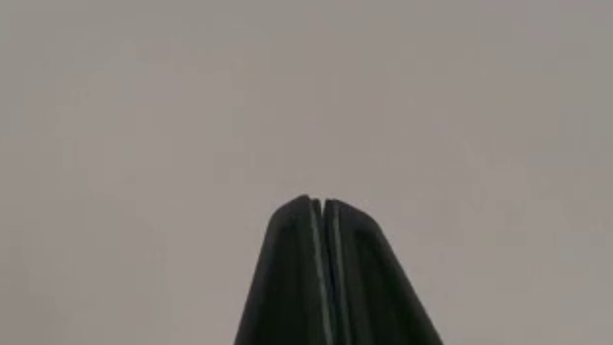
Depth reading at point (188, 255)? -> 34.2 centimeters
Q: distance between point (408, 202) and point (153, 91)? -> 18.1 centimeters
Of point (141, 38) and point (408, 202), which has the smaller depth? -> Point (408, 202)
